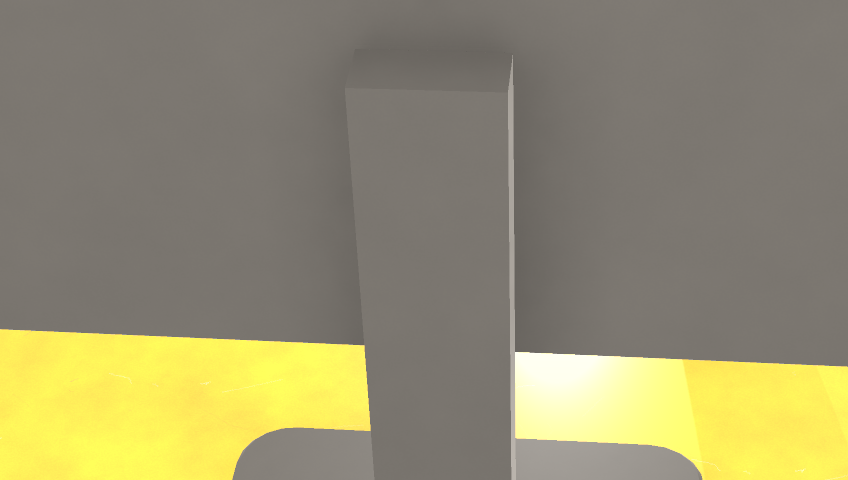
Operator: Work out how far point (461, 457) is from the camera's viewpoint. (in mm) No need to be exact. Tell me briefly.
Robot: 696 mm or so.
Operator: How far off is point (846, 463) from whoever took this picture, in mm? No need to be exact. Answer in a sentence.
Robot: That's 836 mm.
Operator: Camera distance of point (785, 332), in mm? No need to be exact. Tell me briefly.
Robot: Around 673 mm.
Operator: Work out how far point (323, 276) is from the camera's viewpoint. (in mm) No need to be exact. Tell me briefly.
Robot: Depth: 681 mm.
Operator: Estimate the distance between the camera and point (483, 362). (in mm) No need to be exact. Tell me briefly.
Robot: Maybe 664 mm.
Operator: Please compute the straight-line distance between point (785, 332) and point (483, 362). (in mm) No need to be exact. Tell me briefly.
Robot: approx 116 mm
